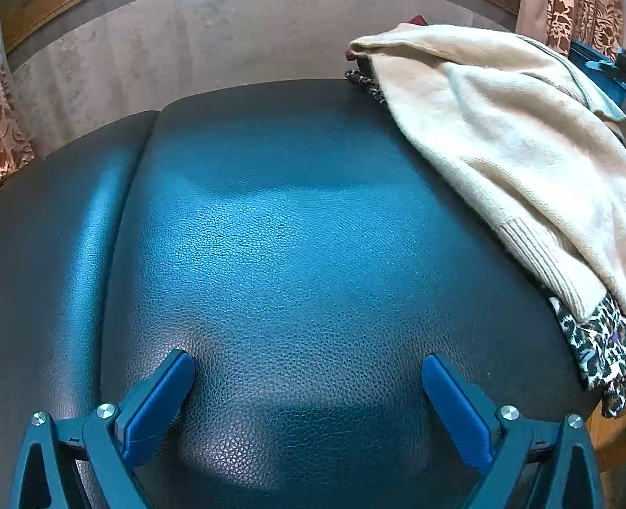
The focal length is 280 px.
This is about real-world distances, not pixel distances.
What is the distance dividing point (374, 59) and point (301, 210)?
26.2 centimetres

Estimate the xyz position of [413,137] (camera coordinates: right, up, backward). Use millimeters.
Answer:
(87, 102, -215)

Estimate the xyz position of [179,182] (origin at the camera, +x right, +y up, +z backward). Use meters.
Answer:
(-0.102, 0.056, -0.190)

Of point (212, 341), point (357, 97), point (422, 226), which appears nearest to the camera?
point (212, 341)

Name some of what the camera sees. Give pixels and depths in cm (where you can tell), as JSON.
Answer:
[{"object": "leopard-print garment", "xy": [601, 343]}, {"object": "cream knitted sweater", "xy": [511, 154]}, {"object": "pinkish wall", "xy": [223, 37], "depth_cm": 41.4}, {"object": "black leather bench", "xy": [268, 226], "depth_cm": 16.1}]

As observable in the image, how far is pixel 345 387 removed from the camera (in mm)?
106

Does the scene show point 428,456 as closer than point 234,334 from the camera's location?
Yes

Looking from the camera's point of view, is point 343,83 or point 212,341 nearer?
point 212,341

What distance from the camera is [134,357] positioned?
107mm

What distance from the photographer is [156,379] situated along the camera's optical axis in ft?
0.268

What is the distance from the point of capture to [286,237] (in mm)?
156

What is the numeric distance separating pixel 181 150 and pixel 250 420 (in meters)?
0.227

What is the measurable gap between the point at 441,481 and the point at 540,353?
0.290ft

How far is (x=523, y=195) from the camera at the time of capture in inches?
5.82

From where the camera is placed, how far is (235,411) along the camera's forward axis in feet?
0.320

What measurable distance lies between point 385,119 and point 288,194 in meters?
0.162

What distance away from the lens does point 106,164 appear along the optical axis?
0.219 meters

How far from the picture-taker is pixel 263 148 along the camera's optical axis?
0.218 m
